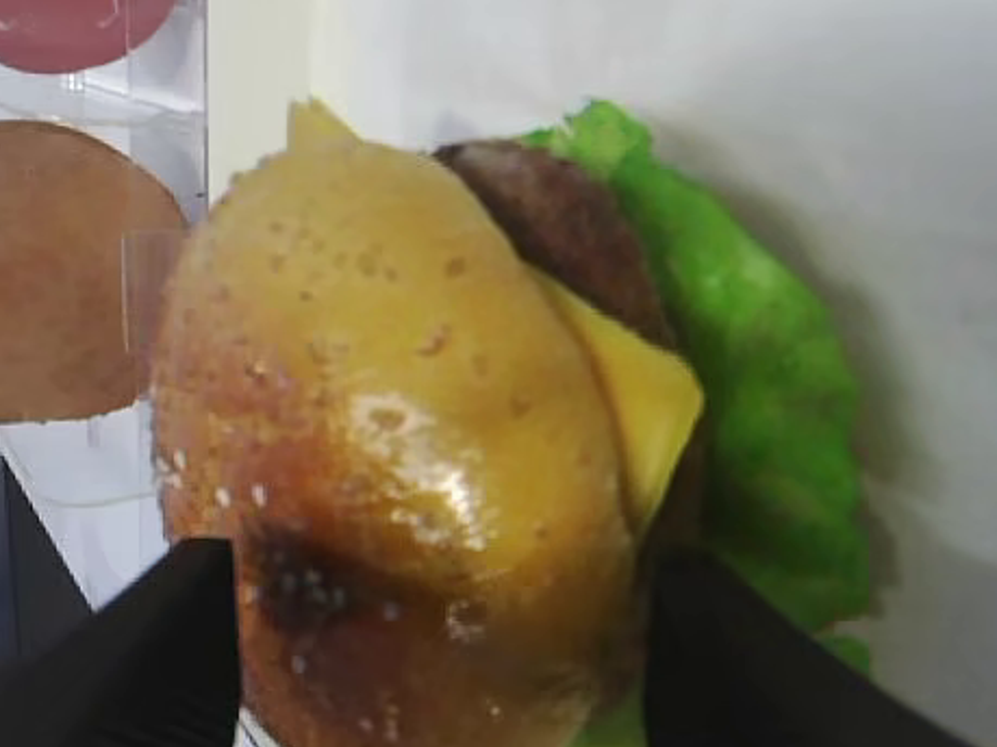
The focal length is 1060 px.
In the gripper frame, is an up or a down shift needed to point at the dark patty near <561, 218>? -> up
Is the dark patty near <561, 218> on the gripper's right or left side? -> right
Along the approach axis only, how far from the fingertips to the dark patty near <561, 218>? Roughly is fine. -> 0.03 meters
